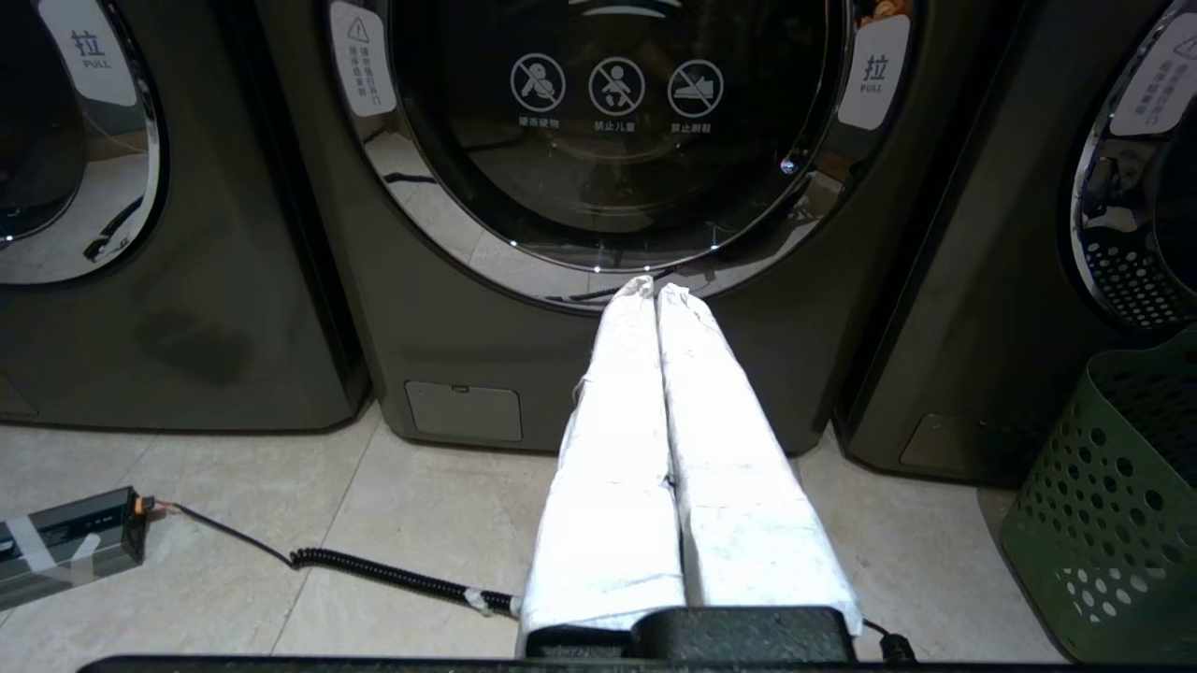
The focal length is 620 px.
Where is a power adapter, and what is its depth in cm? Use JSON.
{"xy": [65, 541], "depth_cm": 78.0}
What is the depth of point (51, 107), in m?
0.620
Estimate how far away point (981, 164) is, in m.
0.630
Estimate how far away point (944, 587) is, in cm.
80.8
